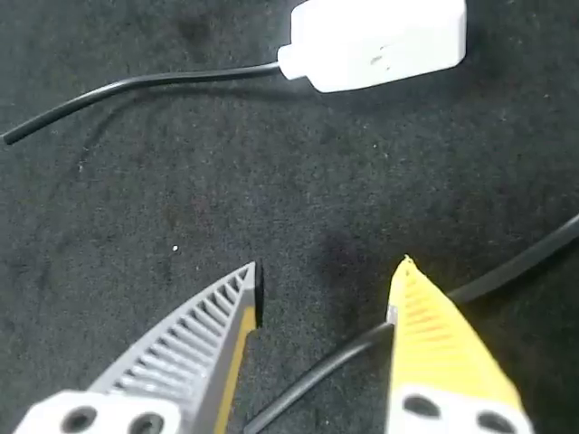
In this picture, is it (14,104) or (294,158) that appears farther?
(14,104)

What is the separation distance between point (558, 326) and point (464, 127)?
0.210 ft

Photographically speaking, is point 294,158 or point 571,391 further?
point 294,158

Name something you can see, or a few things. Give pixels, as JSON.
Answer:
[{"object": "black cable", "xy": [344, 357]}]

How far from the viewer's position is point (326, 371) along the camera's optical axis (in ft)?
0.45

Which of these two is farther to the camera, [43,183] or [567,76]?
[43,183]

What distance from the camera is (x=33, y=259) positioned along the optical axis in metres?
0.19

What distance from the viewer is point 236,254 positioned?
0.15 meters

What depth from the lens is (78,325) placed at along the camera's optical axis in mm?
179

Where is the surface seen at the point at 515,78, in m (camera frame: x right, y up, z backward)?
(0.072, 0.041, -0.127)

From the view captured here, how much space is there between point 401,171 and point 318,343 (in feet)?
0.21

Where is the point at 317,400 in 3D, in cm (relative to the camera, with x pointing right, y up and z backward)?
(1.3, -6.3, -13.8)

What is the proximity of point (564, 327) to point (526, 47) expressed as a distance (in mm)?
84

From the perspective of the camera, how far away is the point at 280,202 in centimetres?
15.0

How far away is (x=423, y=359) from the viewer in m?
0.09

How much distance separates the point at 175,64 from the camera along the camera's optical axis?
0.17 meters

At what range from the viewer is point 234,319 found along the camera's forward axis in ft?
0.33

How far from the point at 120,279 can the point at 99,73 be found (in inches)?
3.69
